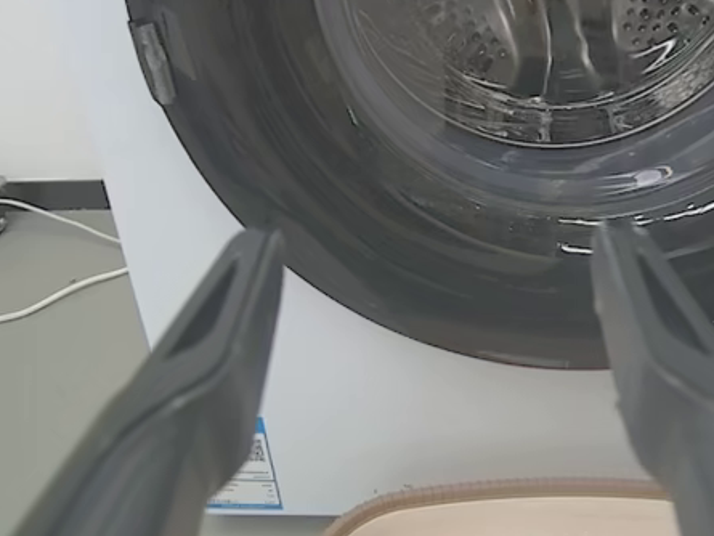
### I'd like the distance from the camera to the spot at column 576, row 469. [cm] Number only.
62.0

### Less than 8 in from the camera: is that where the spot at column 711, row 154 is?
No.

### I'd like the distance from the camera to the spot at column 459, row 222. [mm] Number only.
486

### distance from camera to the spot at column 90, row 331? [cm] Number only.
102.6

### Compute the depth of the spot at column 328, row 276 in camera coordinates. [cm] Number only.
50.8

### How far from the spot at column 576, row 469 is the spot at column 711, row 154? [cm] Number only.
27.6

